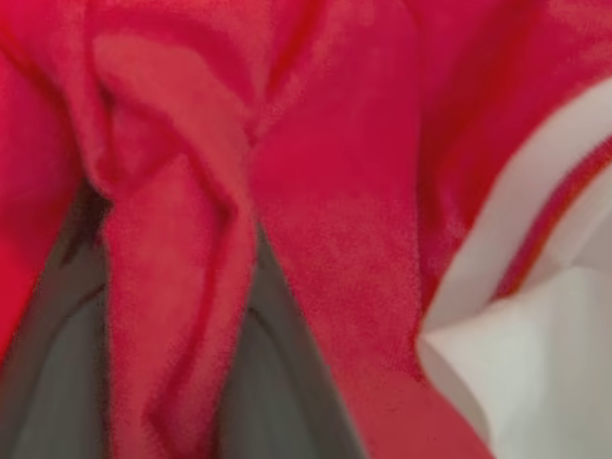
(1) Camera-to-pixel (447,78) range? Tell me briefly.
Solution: The camera is 13.4 cm from pixel (447,78).
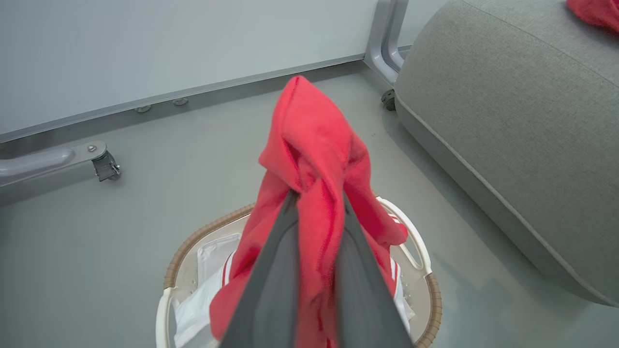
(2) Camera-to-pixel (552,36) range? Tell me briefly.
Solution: The camera is 30.6 cm from pixel (552,36).
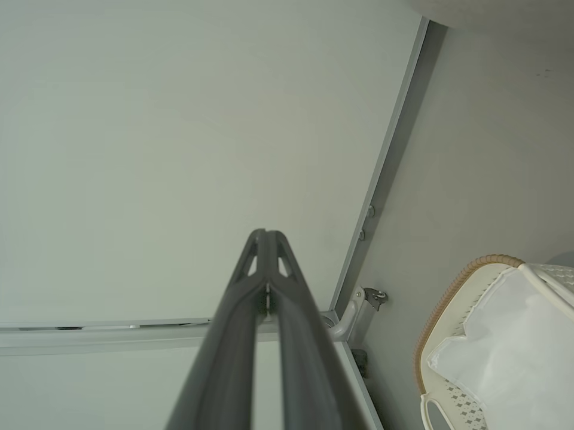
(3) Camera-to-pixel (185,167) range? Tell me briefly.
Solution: The camera is 67.5 cm from pixel (185,167).
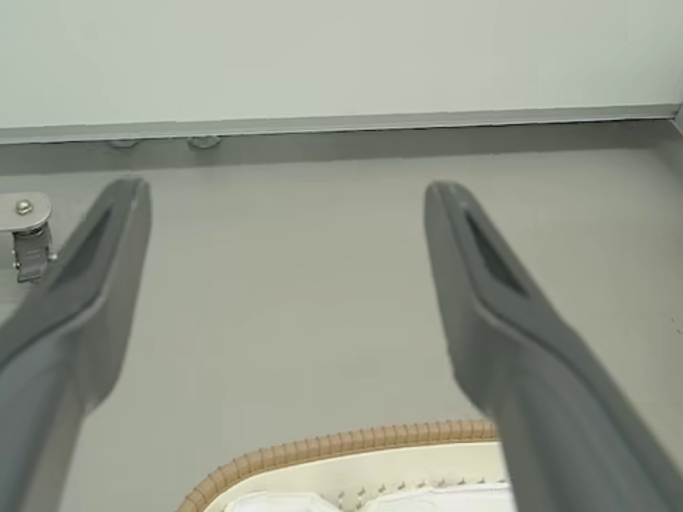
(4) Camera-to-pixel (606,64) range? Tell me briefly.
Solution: The camera is 75.5 cm from pixel (606,64).
